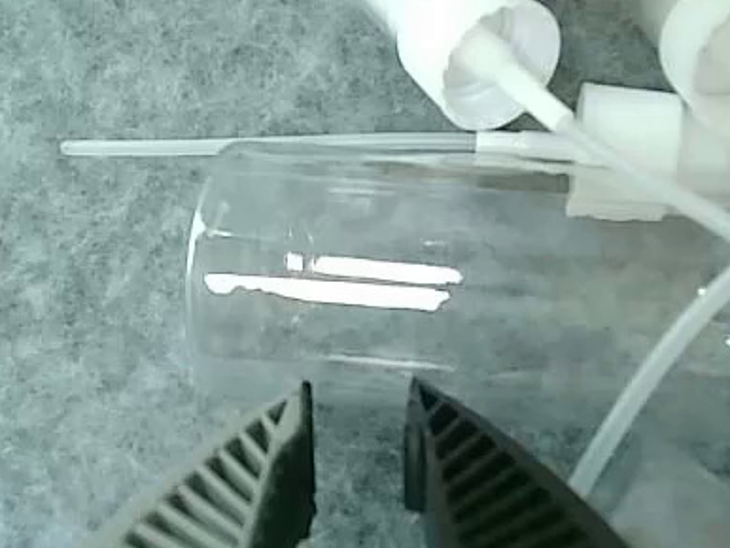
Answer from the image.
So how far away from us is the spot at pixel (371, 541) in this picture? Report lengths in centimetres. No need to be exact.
Approx. 14 cm

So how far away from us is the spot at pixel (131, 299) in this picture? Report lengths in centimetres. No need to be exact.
Approx. 16 cm

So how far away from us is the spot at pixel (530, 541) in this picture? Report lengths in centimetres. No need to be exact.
Approx. 10 cm

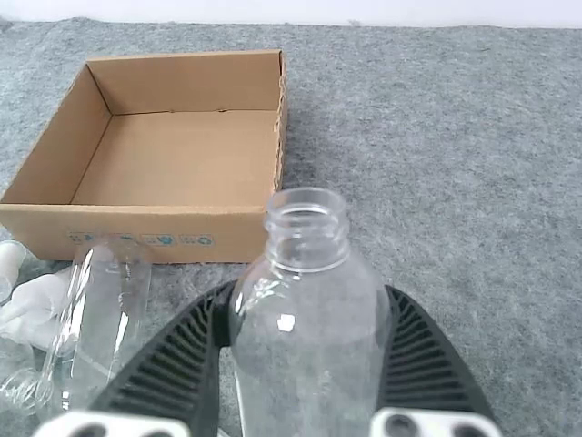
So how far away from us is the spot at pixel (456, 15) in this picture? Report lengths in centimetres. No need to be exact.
Approx. 45 cm

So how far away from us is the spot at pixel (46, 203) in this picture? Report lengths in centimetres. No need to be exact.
Approx. 28 cm

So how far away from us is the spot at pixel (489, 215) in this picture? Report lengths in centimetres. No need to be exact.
Approx. 27 cm

